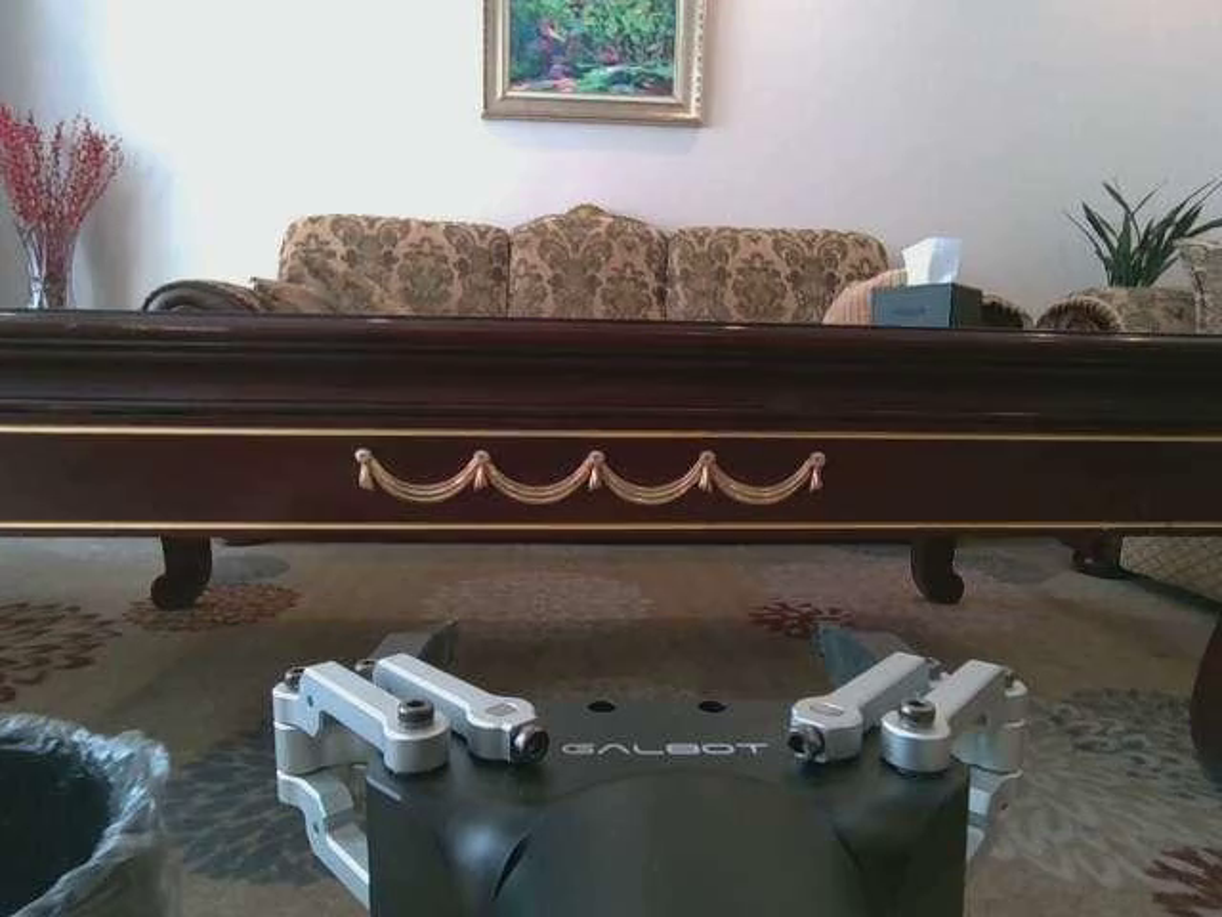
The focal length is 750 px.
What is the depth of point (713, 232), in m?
2.515
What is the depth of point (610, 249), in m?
2.473
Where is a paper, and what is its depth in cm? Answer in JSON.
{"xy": [930, 262], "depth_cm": 109.8}
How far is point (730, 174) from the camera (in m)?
2.732
